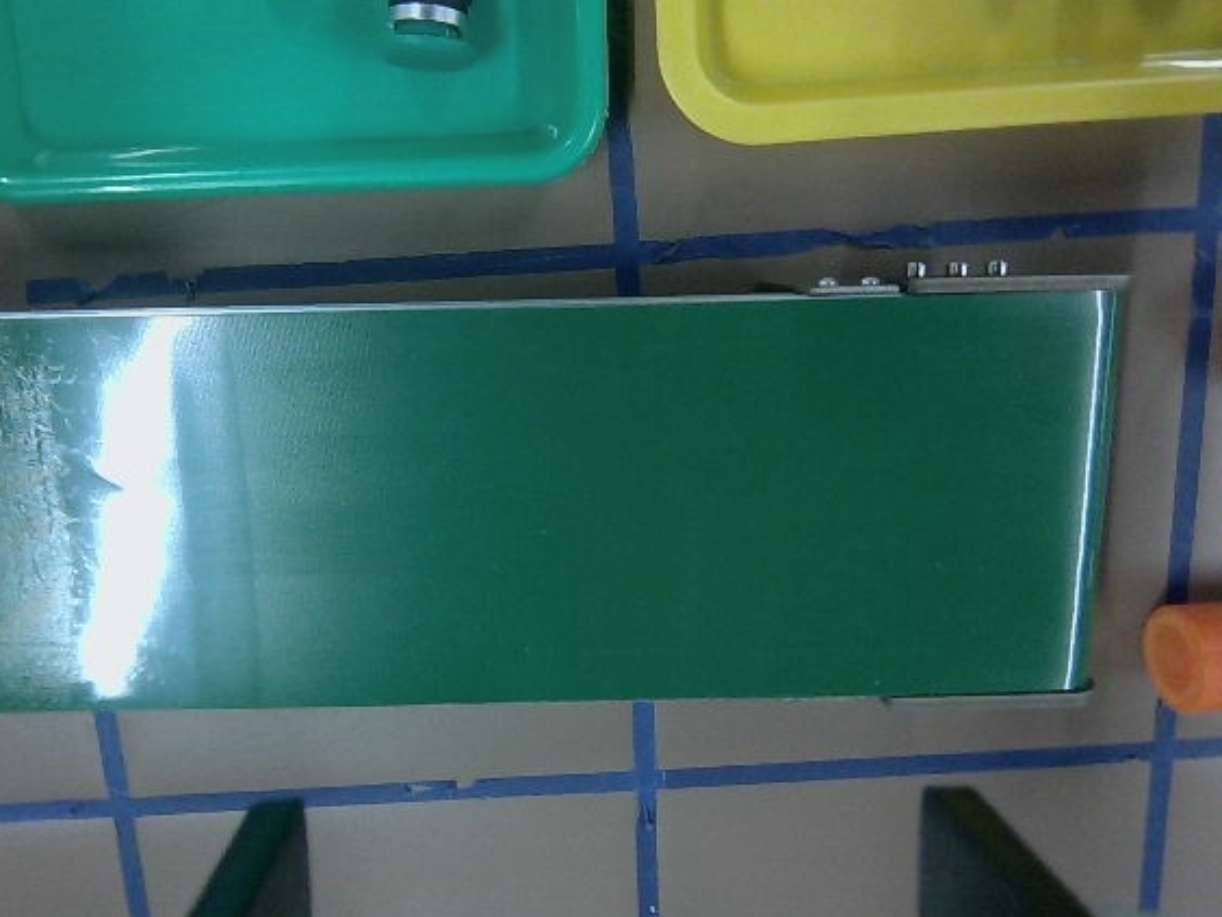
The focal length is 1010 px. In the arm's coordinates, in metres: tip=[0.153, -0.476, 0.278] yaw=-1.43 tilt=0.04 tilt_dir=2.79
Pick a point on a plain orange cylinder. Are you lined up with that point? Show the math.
Plain orange cylinder: pixel (1181, 631)
Going straight down, the gripper lands at: (577, 528)
Error right in the image ≈ 0.254 m
Error up in the image ≈ -0.060 m
Image right, in the arm's axes = (cos(yaw), sin(yaw)) = (cos(-1.43), sin(-1.43)) = (0.140, -0.990)
Image up, in the arm's axes = (-sin(yaw), cos(yaw)) = (0.990, 0.140)
Move = error right × image right + error up × image up = 0.254 × (0.140, -0.990) + (-0.060) × (0.990, 0.140) = (-0.024, -0.260) m
Goal = tip + move = (0.153, -0.476) + (-0.024, -0.260) = (0.129, -0.736) m
Distance to move = √((-0.024)² + (-0.260)²) = 0.261 m
Lined up (within 0.02 m)? 0.261 ≥ 0.02, so no
